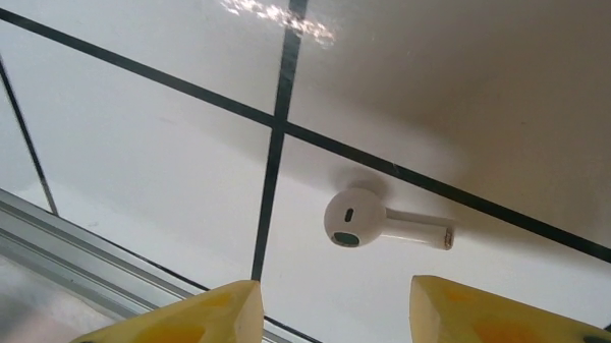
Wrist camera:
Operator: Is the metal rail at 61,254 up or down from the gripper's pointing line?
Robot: down
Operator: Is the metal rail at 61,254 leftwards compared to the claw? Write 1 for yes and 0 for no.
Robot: 1
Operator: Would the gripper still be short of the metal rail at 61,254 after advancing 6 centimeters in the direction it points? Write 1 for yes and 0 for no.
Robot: 1
